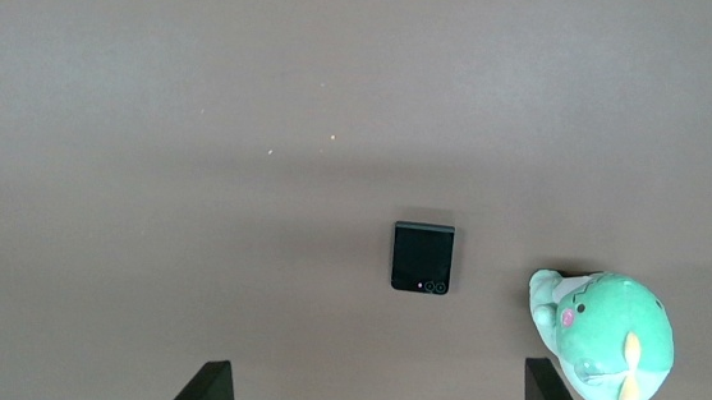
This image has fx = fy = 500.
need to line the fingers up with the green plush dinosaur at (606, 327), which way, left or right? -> Right.
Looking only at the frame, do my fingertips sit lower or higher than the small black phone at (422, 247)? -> In the frame, the fingertips appear lower than the small black phone at (422, 247).
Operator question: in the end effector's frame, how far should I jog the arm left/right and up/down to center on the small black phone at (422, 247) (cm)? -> Go 2.7 centimetres to the right and 5.9 centimetres down.
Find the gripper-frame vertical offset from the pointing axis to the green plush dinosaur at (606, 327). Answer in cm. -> It's 8.9 centimetres down in the gripper's frame.
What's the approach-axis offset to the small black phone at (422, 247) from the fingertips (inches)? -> 16.6 inches forward.
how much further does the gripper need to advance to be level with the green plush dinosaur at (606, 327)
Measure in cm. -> 24.9 centimetres forward.
